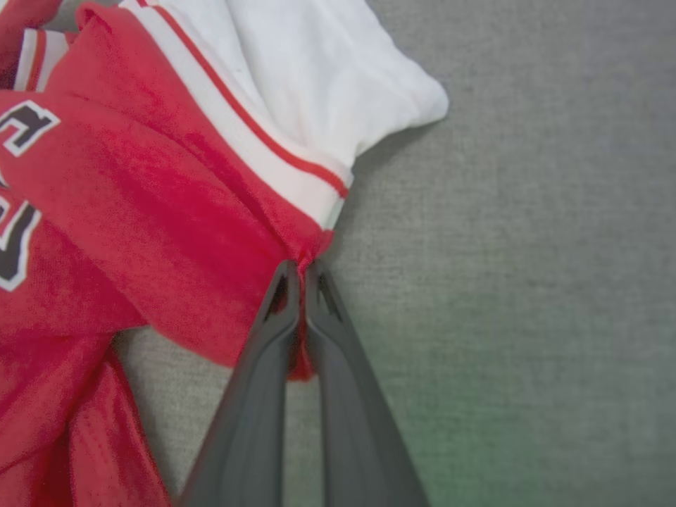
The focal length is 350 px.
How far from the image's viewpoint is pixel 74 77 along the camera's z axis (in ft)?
0.35

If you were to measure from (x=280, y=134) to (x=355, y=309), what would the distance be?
0.06 meters

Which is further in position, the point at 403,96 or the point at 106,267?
the point at 403,96

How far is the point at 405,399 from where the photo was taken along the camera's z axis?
103 mm

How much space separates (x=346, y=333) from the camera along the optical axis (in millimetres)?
77

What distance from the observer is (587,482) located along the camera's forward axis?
97mm

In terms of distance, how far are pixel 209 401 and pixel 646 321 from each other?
0.428 ft

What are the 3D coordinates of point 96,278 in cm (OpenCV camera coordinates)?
(-7.3, 0.8, 9.5)

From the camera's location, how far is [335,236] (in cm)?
11.4

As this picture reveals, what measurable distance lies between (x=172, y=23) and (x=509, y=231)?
133 millimetres

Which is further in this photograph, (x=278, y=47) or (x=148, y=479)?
(x=278, y=47)

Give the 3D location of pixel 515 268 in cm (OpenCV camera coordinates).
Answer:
(5.3, 0.4, 10.9)

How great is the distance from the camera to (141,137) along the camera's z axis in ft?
0.33

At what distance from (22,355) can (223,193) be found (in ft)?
0.26

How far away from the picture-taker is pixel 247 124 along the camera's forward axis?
0.11 m

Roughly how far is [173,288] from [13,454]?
0.210ft

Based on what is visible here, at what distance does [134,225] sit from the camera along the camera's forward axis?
94 millimetres

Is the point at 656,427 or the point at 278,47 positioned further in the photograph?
the point at 278,47

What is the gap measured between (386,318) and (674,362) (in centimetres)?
7.9

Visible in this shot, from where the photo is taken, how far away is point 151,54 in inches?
4.23

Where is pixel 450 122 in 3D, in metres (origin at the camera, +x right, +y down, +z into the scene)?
(0.038, -0.046, 0.123)
